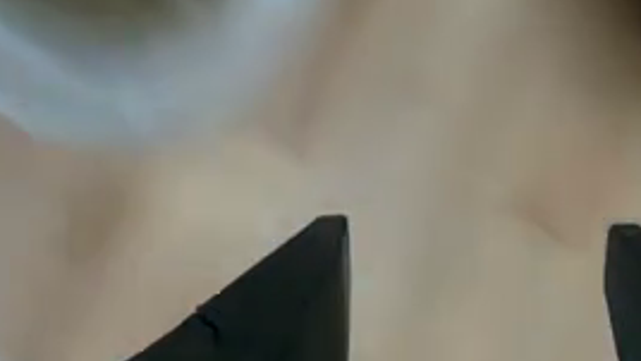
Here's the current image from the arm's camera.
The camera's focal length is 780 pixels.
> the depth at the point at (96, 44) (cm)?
It's roughly 32.4 centimetres from the lens.
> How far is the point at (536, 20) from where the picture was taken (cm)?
Somewhere near 37.7 centimetres.
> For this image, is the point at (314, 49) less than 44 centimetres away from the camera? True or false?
true
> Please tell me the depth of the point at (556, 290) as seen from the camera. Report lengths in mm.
Roughly 357 millimetres from the viewpoint.
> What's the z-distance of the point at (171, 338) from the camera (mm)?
73 millimetres, roughly.
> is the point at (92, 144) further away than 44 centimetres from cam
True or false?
false
